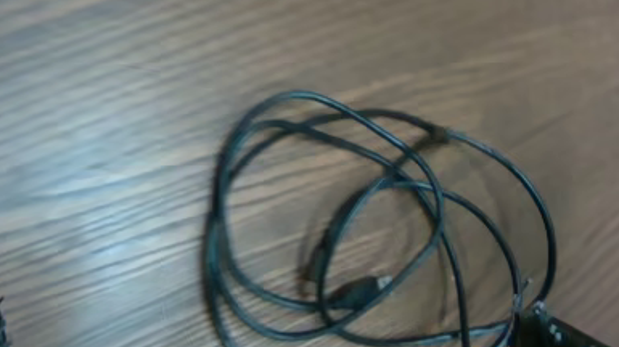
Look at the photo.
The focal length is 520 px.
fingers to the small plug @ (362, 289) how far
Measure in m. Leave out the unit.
0.234

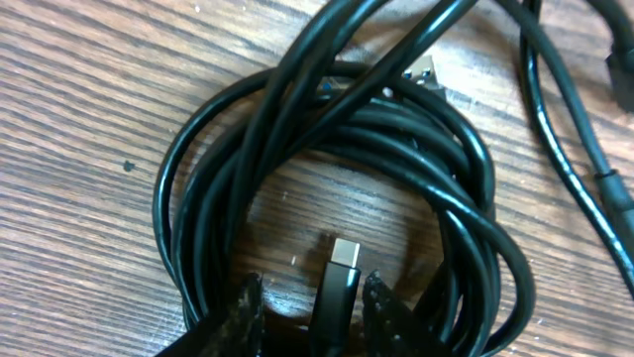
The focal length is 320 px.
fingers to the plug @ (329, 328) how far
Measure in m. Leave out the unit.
0.013

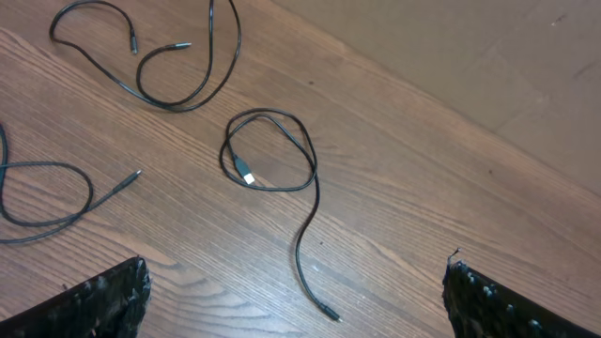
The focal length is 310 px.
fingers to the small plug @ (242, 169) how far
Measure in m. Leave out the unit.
0.372

